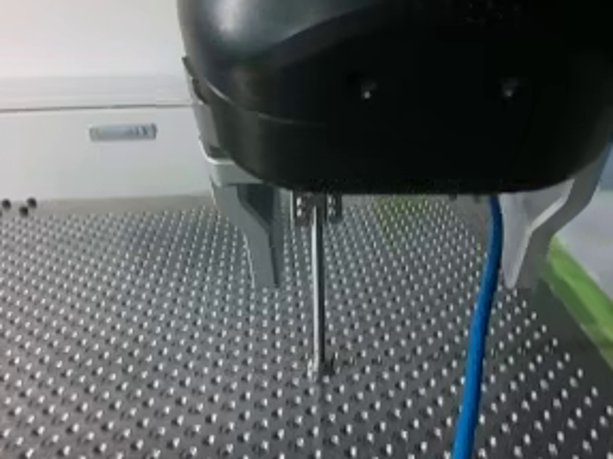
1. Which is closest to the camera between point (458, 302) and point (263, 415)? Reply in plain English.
Point (263, 415) is closer.
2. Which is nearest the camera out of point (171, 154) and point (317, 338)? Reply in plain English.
I'd say point (317, 338).
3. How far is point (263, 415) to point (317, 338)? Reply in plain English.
Approximately 6.4 centimetres.
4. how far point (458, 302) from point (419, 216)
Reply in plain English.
approx 20.3 centimetres
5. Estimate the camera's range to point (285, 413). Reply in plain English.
Around 39.2 centimetres.
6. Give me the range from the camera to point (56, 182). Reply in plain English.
125.7 centimetres or so.
